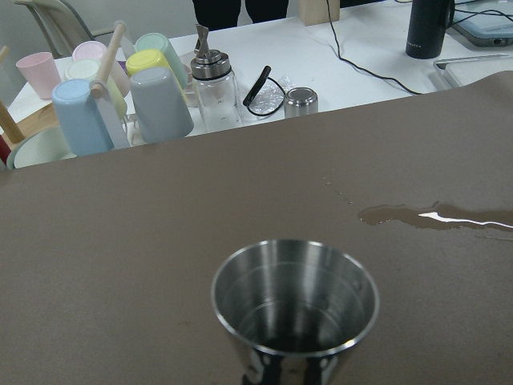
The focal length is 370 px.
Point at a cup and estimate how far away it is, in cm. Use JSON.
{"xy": [296, 302], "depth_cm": 21.9}
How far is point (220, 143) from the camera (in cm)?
44.7
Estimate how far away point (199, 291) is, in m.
0.298
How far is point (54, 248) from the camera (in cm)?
35.1
